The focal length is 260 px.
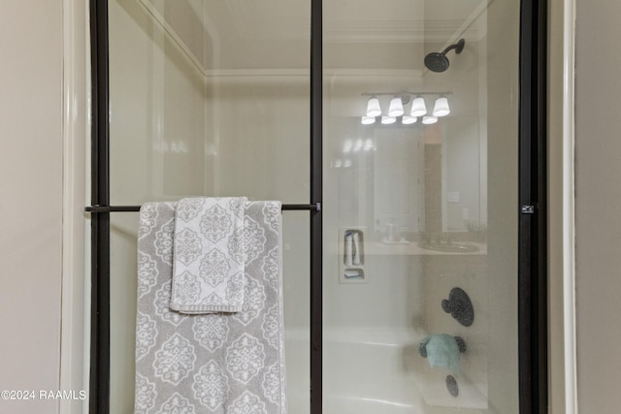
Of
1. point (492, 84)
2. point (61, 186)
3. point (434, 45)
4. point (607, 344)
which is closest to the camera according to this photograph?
point (607, 344)

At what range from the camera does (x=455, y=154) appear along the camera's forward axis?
1105 millimetres

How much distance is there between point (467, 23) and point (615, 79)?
68 cm

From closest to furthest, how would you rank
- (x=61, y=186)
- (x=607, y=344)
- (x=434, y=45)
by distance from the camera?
(x=607, y=344), (x=61, y=186), (x=434, y=45)

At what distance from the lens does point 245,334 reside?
2.38 ft

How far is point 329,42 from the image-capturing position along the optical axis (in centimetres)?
133

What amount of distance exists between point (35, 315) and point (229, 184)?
2.65ft

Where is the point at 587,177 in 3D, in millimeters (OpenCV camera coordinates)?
(715, -75, 673)

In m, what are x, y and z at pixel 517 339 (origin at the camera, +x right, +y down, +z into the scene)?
(0.65, 0.42, 0.82)

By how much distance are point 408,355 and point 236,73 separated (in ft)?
5.40

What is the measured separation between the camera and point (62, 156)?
2.44ft

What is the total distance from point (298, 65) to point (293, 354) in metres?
1.38

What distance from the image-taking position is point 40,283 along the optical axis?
2.25 feet

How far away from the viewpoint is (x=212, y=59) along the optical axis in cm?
134

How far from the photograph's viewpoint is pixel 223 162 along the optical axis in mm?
1334

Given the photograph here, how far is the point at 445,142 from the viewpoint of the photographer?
3.76 feet

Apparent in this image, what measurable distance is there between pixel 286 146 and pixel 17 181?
3.08 feet

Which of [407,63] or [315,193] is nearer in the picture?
[315,193]

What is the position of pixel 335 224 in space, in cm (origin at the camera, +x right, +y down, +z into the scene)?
(12, 9, 131)

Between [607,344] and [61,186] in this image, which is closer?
[607,344]

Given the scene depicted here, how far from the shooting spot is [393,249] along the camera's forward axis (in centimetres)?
127

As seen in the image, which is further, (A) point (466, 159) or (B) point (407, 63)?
(B) point (407, 63)

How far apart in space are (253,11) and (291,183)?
0.87 m
